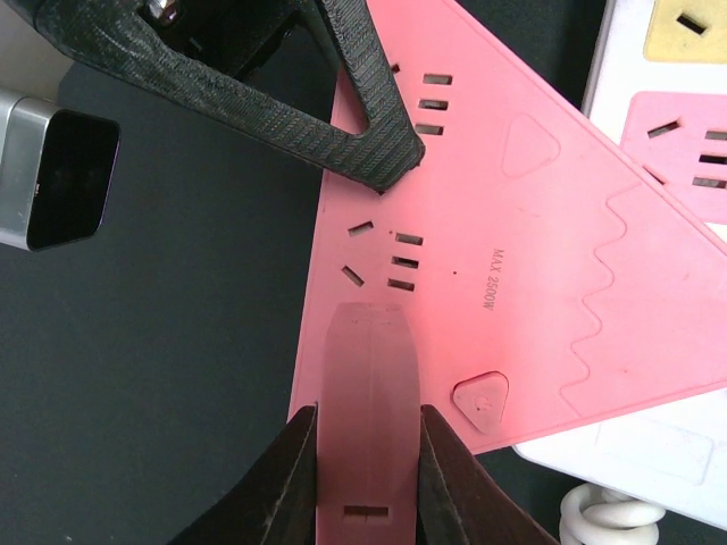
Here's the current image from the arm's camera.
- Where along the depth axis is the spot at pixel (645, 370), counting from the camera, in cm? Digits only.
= 11
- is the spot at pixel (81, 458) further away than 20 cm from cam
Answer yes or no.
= Yes
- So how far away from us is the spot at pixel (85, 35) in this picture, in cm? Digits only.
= 9
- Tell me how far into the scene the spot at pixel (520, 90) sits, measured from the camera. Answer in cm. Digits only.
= 11
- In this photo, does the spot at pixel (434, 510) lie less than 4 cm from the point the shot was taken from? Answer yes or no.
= No
